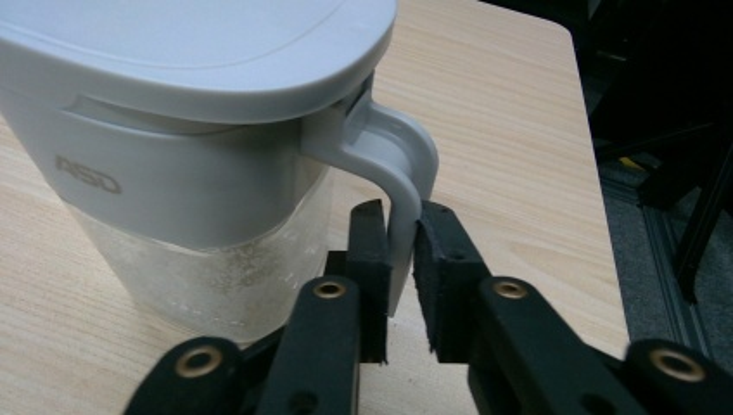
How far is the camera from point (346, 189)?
0.678ft

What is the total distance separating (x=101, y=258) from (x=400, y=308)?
0.131 meters

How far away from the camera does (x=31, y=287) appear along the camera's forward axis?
0.485 ft

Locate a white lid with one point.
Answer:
[199, 44]

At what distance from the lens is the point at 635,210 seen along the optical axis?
3.529ft

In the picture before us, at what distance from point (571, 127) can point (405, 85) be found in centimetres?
12.9

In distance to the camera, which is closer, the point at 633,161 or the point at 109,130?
the point at 109,130

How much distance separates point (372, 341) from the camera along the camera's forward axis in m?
0.078

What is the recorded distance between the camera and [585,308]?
0.179 metres

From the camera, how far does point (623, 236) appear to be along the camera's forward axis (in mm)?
1000

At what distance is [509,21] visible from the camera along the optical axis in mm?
399

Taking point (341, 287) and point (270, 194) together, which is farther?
point (270, 194)

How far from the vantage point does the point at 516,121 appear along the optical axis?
0.899 ft

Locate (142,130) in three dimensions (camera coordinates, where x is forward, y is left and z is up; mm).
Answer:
(72, 43, 15)

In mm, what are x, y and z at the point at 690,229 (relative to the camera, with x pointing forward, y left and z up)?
(985, -858, -58)

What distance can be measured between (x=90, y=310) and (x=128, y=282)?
2.8cm

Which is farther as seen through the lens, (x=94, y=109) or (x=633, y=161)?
(x=633, y=161)

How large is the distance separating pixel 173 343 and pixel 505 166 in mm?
204
